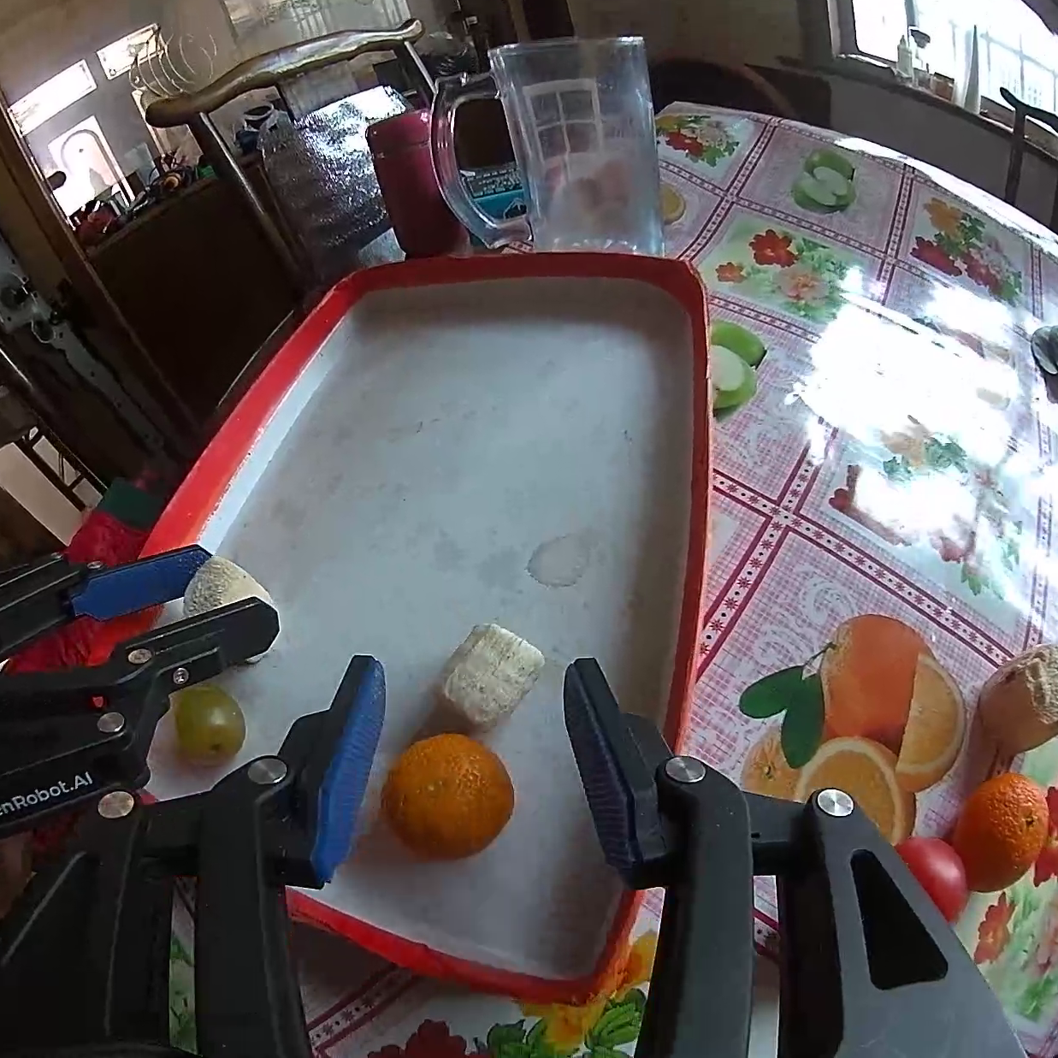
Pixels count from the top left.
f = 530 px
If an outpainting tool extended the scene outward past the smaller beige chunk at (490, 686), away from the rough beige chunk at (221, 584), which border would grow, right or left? right
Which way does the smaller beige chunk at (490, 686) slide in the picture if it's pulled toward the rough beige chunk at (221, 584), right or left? left
